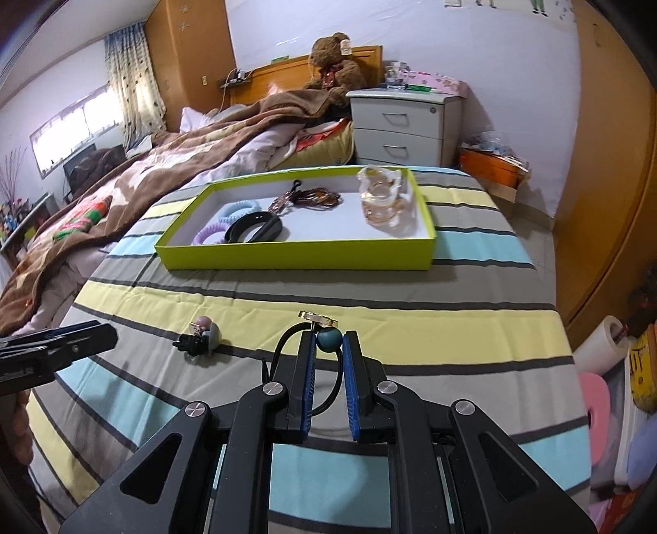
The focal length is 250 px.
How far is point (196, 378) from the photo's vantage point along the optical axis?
155 millimetres

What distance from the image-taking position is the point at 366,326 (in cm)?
17.4

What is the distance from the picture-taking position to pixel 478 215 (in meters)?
0.253

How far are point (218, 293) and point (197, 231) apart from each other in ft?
0.426

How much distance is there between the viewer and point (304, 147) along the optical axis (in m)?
0.873

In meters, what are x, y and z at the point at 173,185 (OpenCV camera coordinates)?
(-0.439, -0.260, 0.599)

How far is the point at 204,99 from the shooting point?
1.570m

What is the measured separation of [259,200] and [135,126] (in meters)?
2.711

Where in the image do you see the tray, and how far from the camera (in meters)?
(296, 254), 0.206 meters

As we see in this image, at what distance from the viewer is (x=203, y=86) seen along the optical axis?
149.2 centimetres

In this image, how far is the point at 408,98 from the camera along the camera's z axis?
28.20 inches

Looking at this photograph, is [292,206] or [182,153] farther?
[182,153]

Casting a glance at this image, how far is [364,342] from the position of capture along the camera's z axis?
0.165 meters

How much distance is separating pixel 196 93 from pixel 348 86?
147.1cm

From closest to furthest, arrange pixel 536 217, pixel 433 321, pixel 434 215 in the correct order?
pixel 433 321, pixel 434 215, pixel 536 217

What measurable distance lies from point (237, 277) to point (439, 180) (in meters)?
0.297

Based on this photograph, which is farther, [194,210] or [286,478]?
[194,210]

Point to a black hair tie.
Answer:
[329, 339]

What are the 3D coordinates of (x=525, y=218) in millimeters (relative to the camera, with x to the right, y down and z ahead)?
(1091, -315, 1042)
